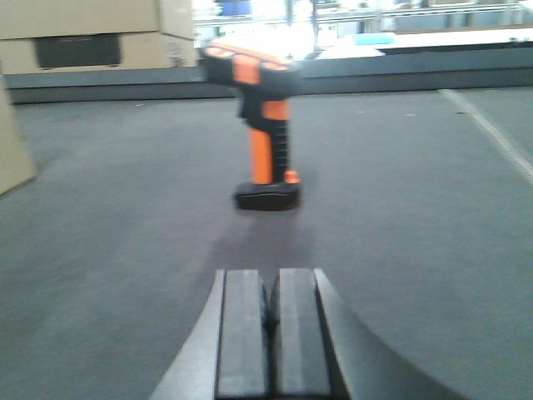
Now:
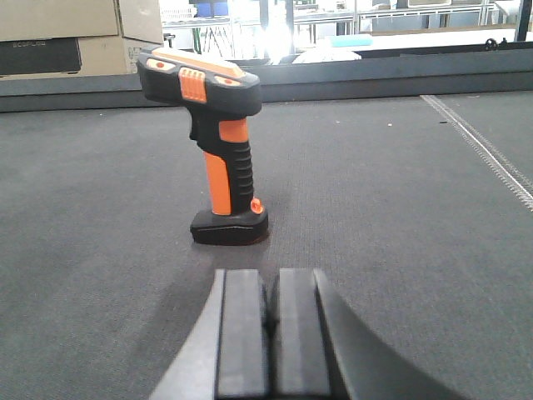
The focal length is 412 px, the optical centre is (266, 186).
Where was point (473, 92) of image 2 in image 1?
[491, 86]
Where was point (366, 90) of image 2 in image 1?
[384, 83]
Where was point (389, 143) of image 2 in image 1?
[408, 134]
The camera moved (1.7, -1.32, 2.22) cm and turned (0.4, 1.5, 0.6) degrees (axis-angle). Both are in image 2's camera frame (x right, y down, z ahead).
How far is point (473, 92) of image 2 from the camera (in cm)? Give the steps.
In image 1: (491, 86)
Lens distortion: small
With the camera's turn undone = (491, 86) rotated by (-0.4, -1.5, -0.6) degrees = (476, 88)
Shift in y = 88 - 92 = -4 px, too small to triangulate
Estimated depth ≈ 88.2 cm
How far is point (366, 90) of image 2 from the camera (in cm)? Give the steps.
In image 1: (384, 83)
Lens distortion: small
With the camera's turn undone = (384, 83) rotated by (-0.4, -1.5, -0.6) degrees = (371, 86)
Shift in x = 371 - 366 = 5 px, too small to triangulate
Estimated depth ≈ 91.0 cm
